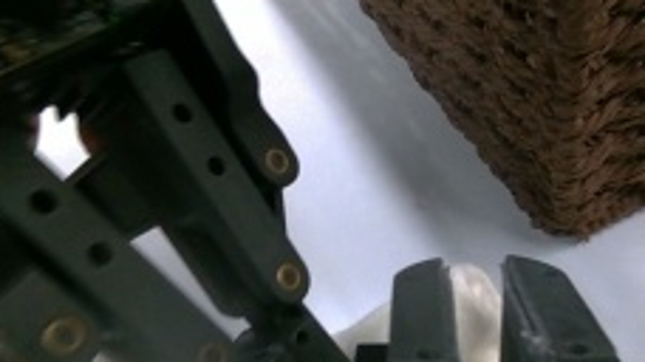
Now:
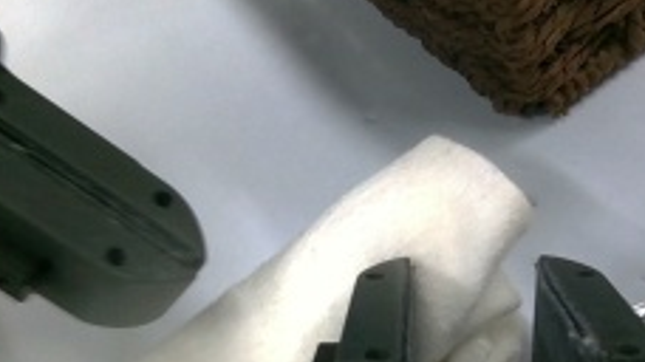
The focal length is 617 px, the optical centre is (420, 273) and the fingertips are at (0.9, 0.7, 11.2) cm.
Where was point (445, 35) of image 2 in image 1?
[502, 158]
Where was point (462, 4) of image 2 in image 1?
[525, 143]
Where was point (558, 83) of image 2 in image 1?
[588, 219]
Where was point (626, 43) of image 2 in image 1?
out of view
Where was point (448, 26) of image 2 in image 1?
[507, 153]
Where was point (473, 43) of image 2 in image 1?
[526, 172]
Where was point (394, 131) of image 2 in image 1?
[442, 220]
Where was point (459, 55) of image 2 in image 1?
[510, 174]
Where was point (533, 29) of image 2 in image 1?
[580, 181]
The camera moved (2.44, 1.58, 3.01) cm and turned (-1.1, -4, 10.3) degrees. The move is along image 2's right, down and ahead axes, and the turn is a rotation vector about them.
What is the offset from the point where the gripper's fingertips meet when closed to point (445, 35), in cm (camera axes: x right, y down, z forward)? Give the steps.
In image 1: (502, 158)
Lens distortion: small
Without the rotation = (502, 158) rotated by (1.1, 4, -10.3) degrees = (523, 128)
Parallax in y = 128 - 35 = 93 px
Pixels from centre = 128 - 273 = -145 px
Depth = (focal length · move down - pixels from centre · move ahead) / parallax = (617 · 1.58 - (-145) · 3.01) / 93 = (974.86 - (-436.45)) / 93 = 1411.31 / 93 = 15.2 cm
Right of the camera = (x - centre x) · depth / focal length = (445 - 420) · 15.2 / 617 = 0.6 cm
Down from the camera = (y - centre y) · depth / focal length = (35 - 273) · 15.2 / 617 = -5.9 cm
From the fingertips = (right, down, depth) - fingertips = (0.6, -5.9, 15.2) - (0.9, 0.7, 11.2) = (-0.3, -6.6, 4.0) cm
Would closing now pinch that exact spot? no
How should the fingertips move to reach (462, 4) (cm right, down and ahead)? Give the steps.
In image 1: (525, 143)
Lens distortion: small
Without the rotation = (525, 143) rotated by (1.1, 4, -10.3) degrees = (544, 108)
Parallax in y = 108 - 4 = 104 px
Pixels from centre = 108 - 273 = -165 px
Depth = (focal length · move down - pixels from centre · move ahead) / parallax = (617 · 1.58 - (-165) · 3.01) / 104 = (974.86 - (-496.65)) / 104 = 1471.51 / 104 = 14.1 cm
Right of the camera = (x - centre x) · depth / focal length = (462 - 420) · 14.1 / 617 = 1.0 cm
Down from the camera = (y - centre y) · depth / focal length = (4 - 273) · 14.1 / 617 = -6.1 cm
From the fingertips = (right, down, depth) - fingertips = (1.0, -6.1, 14.1) - (0.9, 0.7, 11.2) = (0.1, -6.8, 2.9) cm
Would closing now pinch that exact spot? no
